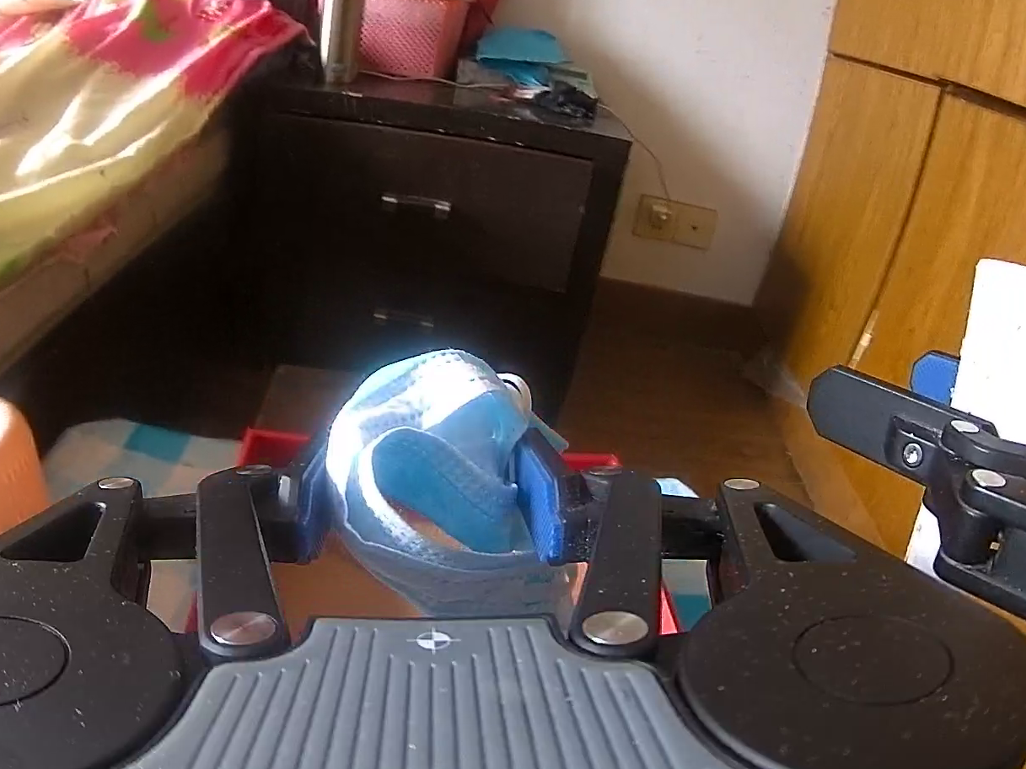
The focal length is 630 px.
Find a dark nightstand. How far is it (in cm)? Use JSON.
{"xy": [422, 217], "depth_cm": 86.6}
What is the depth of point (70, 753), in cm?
3.8
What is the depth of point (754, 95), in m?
1.094
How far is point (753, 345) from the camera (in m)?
1.244
